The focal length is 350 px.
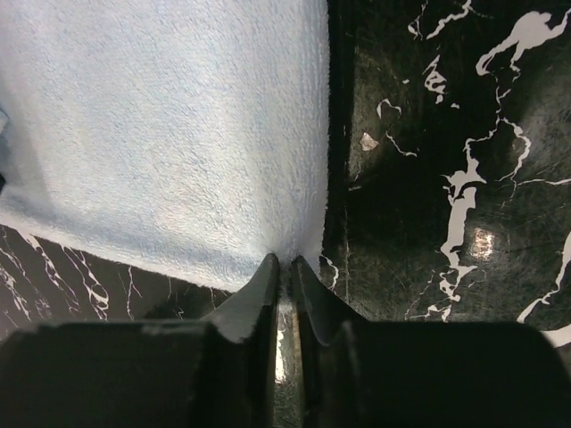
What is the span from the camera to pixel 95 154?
19.0 centimetres

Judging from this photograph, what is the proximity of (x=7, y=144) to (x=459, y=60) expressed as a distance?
261 millimetres

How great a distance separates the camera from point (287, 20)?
0.120 m

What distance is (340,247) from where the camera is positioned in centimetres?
15.5

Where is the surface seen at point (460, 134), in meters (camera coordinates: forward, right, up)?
(0.115, 0.057, 0.028)

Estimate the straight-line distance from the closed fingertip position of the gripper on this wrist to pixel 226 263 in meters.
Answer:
0.044

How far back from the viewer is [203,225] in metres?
0.175

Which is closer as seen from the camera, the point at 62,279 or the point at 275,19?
the point at 275,19

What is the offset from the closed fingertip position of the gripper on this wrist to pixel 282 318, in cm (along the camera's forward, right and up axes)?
(4.1, -0.2, -3.6)

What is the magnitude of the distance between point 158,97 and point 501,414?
0.167 metres

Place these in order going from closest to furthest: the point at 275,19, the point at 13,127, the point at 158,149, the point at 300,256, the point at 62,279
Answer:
the point at 275,19 < the point at 300,256 < the point at 158,149 < the point at 13,127 < the point at 62,279

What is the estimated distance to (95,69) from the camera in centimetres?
16.7

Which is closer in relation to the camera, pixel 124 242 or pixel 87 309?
pixel 124 242

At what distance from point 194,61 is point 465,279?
5.50 inches

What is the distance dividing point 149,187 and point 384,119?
4.85 inches

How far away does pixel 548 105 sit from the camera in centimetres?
10.2

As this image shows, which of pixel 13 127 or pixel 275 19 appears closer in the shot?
pixel 275 19

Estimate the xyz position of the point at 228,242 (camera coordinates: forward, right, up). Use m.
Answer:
(0.173, -0.030, -0.012)

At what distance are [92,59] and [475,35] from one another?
163 millimetres

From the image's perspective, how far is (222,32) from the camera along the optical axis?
0.435ft

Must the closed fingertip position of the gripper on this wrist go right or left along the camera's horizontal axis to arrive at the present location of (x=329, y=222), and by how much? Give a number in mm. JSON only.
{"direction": "right", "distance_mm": 19}

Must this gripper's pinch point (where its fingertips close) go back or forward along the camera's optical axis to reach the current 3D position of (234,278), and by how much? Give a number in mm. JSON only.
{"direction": "forward", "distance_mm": 32}

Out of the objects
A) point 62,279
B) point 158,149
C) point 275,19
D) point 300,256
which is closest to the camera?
point 275,19

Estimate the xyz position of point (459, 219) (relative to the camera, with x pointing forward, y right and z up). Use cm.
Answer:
(12.7, 6.3, -0.1)

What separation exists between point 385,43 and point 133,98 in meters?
0.117

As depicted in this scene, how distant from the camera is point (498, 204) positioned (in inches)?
4.71

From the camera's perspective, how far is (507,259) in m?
0.126
